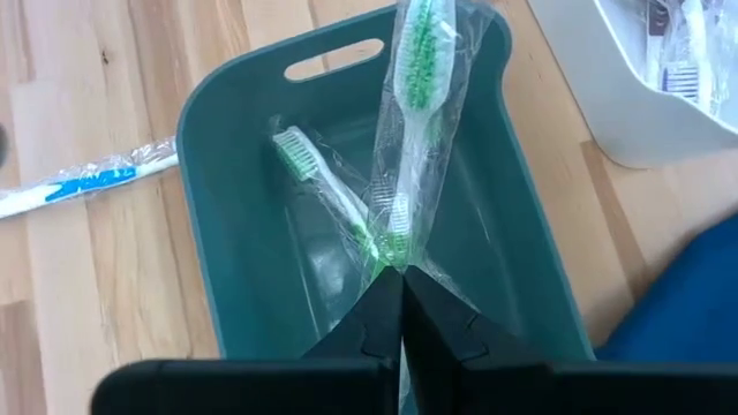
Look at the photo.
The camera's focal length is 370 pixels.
Prompt: Looking at this photo, what's the depth of the spot at column 225, row 309 (cm)?
Response: 15.1 cm

Prompt: what depth is the spot at column 97, row 355 at
Use cm.
Response: 23.1 cm

Prompt: How far from the camera would you say the spot at column 610, row 204 is (cm)?
Response: 21.0 cm

Prompt: Tell me: the spot at column 314, row 271 or the spot at column 442, row 382, which is nearer the camera?
Response: The spot at column 442, row 382

Prompt: I need the actual distance from the spot at column 8, row 217 to the spot at column 225, row 309, not the on-screen one. Use cm.
Response: 21.2 cm

